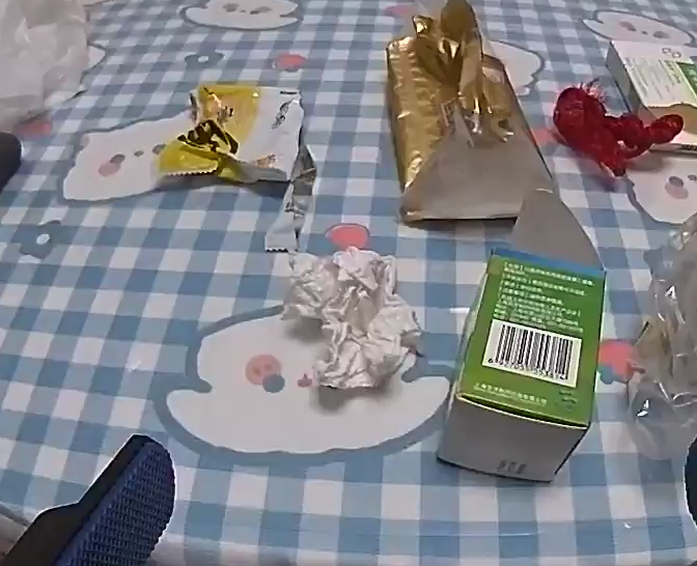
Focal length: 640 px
Q: Farther one, the point at x=99, y=423 or the point at x=345, y=140?
A: the point at x=345, y=140
Q: Farther one, the point at x=509, y=207 or the point at x=359, y=508?
A: the point at x=509, y=207
Q: Farther one, the point at x=159, y=425 or the point at x=420, y=178?
A: the point at x=420, y=178
Q: How far is the point at x=535, y=157 from me, looking through this camera in millimetres?
A: 288 millimeters
Q: I need the actual distance from the point at x=345, y=140 to the point at x=99, y=423, not the on-screen one. In millimetres, please.
A: 215 millimeters
